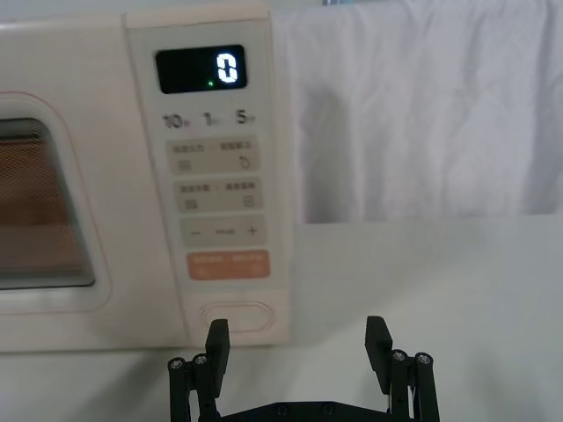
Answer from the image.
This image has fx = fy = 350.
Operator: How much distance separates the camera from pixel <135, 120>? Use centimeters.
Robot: 21.2 centimeters
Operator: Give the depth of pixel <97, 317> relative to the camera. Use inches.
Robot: 10.7 inches
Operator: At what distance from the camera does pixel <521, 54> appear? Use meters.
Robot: 0.503 meters
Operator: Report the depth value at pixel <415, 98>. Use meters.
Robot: 0.532 meters
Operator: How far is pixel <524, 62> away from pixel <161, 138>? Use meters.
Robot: 0.552 meters
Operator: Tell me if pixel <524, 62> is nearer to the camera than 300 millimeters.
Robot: No
